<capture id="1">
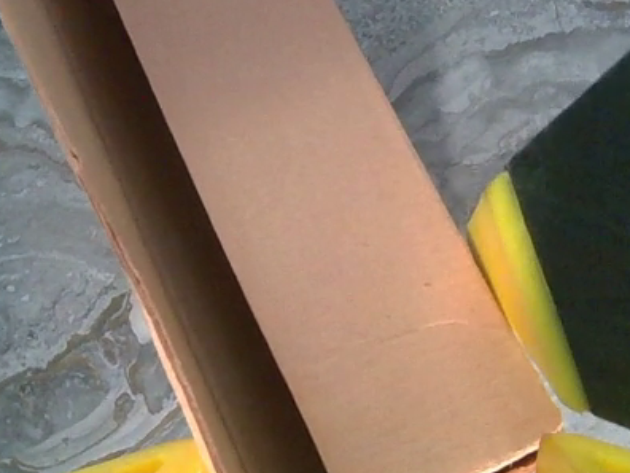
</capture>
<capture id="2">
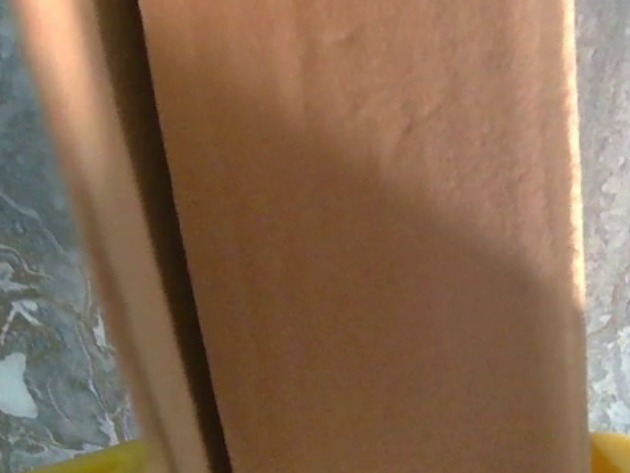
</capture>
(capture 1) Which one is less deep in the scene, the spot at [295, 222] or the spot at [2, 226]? spot at [295, 222]
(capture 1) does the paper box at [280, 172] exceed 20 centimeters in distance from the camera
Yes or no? no
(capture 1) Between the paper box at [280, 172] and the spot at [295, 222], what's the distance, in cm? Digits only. 0.8
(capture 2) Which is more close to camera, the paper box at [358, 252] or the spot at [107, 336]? paper box at [358, 252]
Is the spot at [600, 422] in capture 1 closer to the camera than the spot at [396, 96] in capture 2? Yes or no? no
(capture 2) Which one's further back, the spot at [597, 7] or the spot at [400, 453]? spot at [597, 7]
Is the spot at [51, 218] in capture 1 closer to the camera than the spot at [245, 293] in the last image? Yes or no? no
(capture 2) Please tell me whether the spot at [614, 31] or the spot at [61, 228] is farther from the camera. spot at [61, 228]
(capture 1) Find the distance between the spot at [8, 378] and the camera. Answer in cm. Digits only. 22.4
